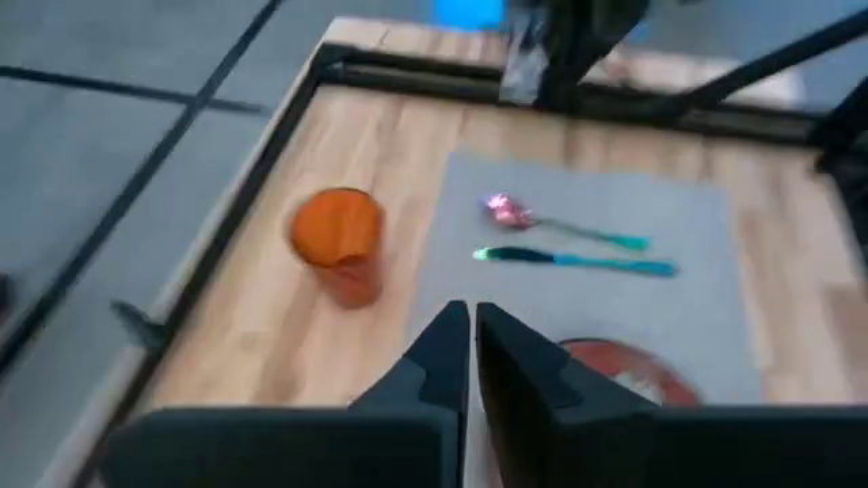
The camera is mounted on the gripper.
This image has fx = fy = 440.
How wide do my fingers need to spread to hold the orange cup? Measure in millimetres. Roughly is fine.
83 millimeters
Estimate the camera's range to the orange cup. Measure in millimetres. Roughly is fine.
421 millimeters
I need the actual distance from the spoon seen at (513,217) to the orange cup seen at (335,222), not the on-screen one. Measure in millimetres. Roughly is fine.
226 millimeters
